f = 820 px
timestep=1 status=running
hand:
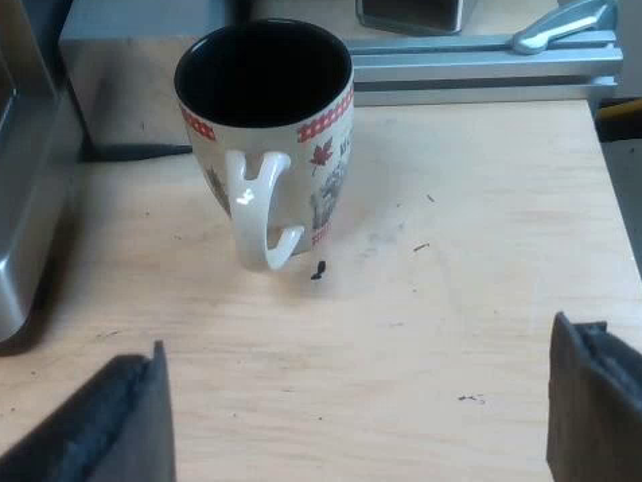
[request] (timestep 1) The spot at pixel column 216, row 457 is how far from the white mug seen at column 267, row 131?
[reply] The estimated distance from the spot at pixel column 216, row 457 to the white mug seen at column 267, row 131 is 14.4 centimeters.
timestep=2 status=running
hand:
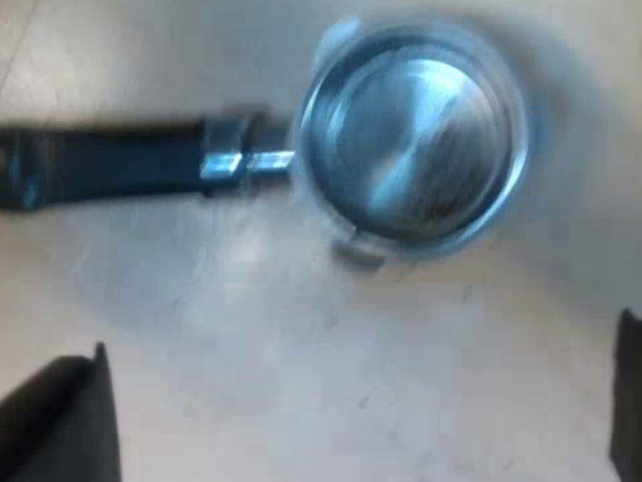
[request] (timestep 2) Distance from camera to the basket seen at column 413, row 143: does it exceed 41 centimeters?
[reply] No
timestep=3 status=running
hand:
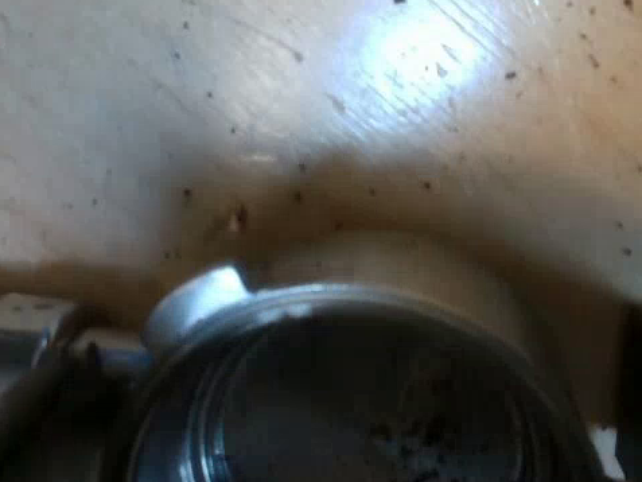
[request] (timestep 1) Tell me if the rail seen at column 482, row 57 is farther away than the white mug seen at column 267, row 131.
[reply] Yes
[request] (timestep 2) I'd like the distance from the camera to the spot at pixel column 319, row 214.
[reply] The spot at pixel column 319, row 214 appears at a camera distance of 24.5 centimeters.
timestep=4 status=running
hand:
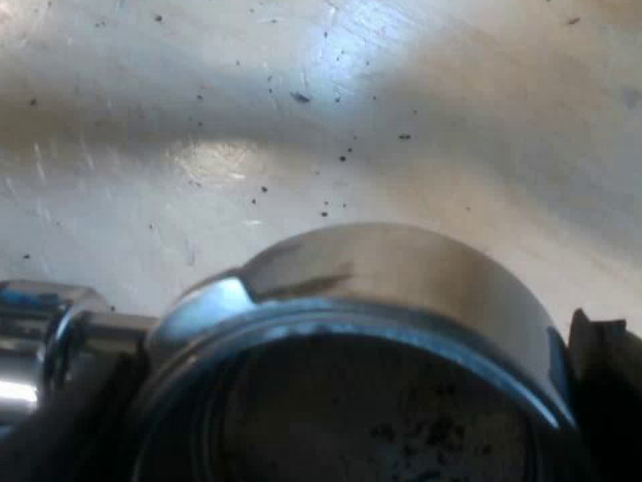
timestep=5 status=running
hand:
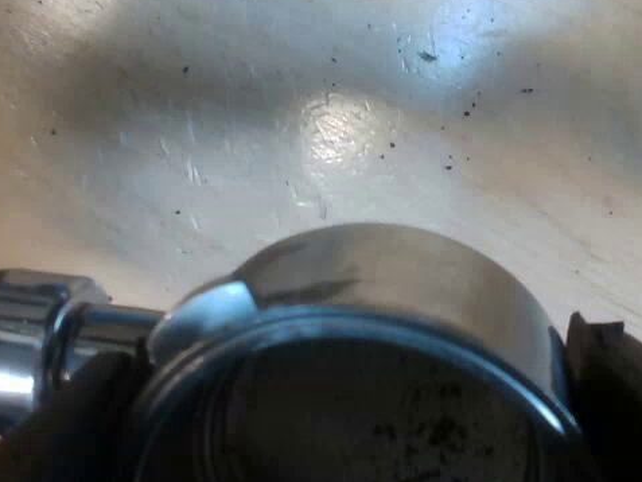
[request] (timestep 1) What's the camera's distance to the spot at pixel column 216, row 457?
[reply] The distance between the camera and the spot at pixel column 216, row 457 comes out to 36.4 centimeters.
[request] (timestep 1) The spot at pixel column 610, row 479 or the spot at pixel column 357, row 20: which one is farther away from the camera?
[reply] Of the pair the spot at pixel column 610, row 479 and the spot at pixel column 357, row 20, the one farther out is the spot at pixel column 357, row 20.
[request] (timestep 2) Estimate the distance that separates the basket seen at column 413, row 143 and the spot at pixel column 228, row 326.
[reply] The segment joining the basket seen at column 413, row 143 and the spot at pixel column 228, row 326 has a length of 8.2 centimeters.
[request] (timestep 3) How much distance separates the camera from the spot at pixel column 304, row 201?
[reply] The photo places the spot at pixel column 304, row 201 at a depth of 12.2 centimeters.
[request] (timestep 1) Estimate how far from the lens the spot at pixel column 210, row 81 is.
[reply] The spot at pixel column 210, row 81 is at a depth of 39.4 centimeters.
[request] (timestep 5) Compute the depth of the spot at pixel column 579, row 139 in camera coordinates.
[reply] The camera is separated from the spot at pixel column 579, row 139 by 22.7 centimeters.
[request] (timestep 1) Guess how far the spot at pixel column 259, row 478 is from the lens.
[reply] The estimated depth of the spot at pixel column 259, row 478 from the camera is 35.5 centimeters.
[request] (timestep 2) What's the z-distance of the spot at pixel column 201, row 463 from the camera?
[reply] By my estimate, the spot at pixel column 201, row 463 is 26.8 centimeters from the camera.
